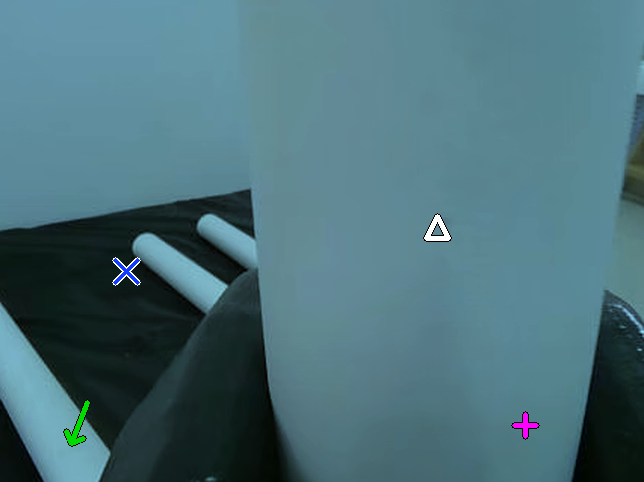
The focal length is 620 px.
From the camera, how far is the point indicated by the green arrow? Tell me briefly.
33.3 centimetres or so.
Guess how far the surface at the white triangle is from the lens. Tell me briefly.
Around 5.2 centimetres.
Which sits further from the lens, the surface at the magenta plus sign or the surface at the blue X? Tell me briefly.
The farther one is the surface at the blue X.
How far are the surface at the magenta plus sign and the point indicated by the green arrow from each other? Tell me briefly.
About 32.8 centimetres apart.
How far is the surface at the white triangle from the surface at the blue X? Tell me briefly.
Estimated: 53.1 centimetres.
